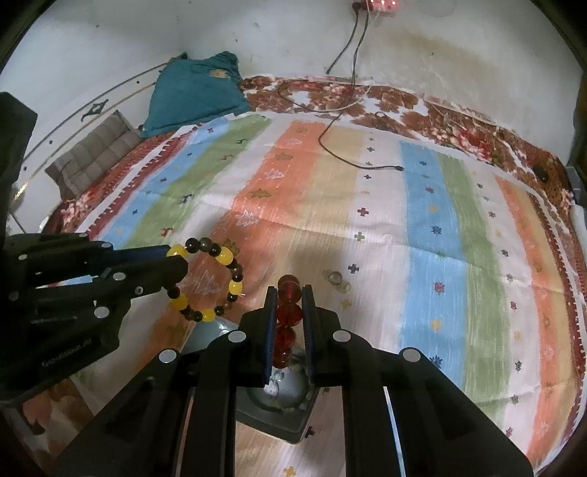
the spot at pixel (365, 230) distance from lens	35 centimeters
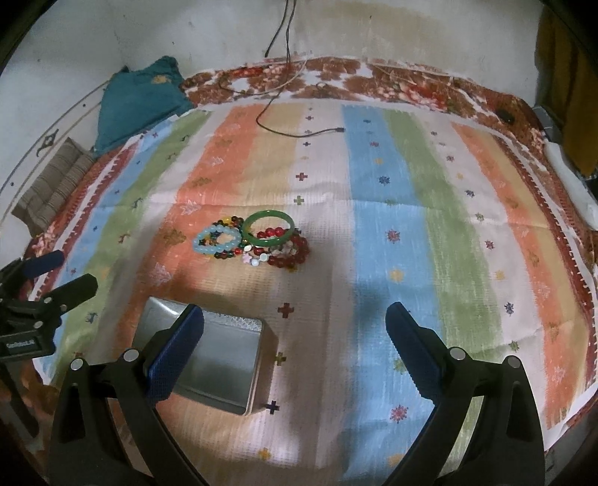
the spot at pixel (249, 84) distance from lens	67 centimeters
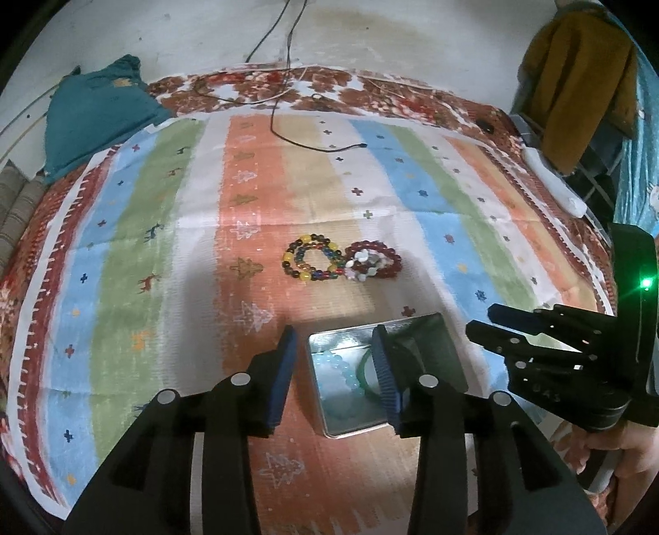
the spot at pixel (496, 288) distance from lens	37 centimeters
